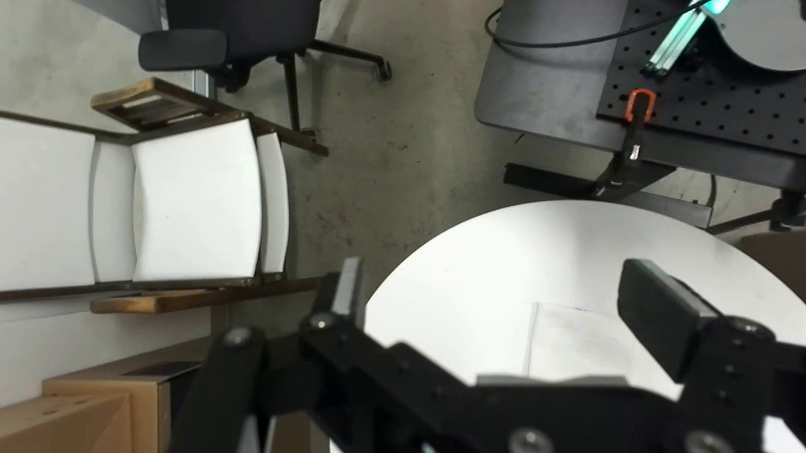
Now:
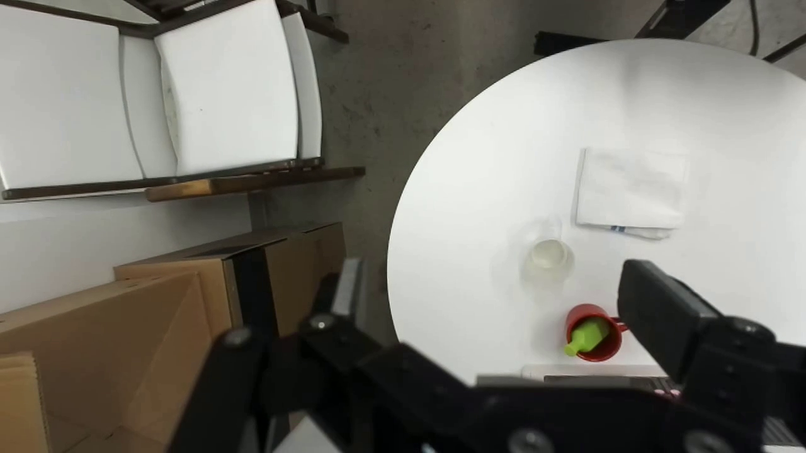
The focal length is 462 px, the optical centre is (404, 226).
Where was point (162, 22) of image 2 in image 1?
[142, 132]
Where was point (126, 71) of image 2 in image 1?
[97, 177]
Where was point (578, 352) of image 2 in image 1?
out of view
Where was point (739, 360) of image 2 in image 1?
on the gripper
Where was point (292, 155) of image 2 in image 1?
[250, 272]
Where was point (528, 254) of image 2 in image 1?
hidden
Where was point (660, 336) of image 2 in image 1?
on the gripper
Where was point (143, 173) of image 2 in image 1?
[97, 278]
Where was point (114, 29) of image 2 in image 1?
[91, 137]
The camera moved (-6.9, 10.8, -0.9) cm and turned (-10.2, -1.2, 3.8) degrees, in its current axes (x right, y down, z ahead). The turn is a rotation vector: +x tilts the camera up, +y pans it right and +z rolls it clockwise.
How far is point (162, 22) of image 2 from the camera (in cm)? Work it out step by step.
Same point in image 1: (142, 132)
Lens distortion: small
With the camera's turn undone = (142, 132) rotated by (10.2, 1.2, -3.8) degrees = (133, 62)
Disparity in y = 62 − 22 = 40 px
Pixels from centre = 62 − 226 = -164 px
Depth = (focal length × move down − pixels from centre × move ahead) ÷ disparity = (462 × 10.8 − (-164) × (-0.9)) ÷ 40 = (4989.6 − 147.6) ÷ 40 = 4842 ÷ 40 = 121.0 cm
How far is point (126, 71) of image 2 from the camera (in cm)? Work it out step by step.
Same point in image 1: (97, 177)
Lens distortion: small
With the camera's turn undone = (97, 177) rotated by (10.2, 1.2, -3.8) degrees = (96, 114)
Disparity in y = 114 − 71 = 43 px
Pixels from centre = 114 − 226 = -112 px
Depth = (focal length × move down − pixels from centre × move ahead) ÷ disparity = (462 × 10.8 − (-112) × (-0.9)) ÷ 43 = (4989.6 − 100.8) ÷ 43 = 4888.8 ÷ 43 = 113.7 cm
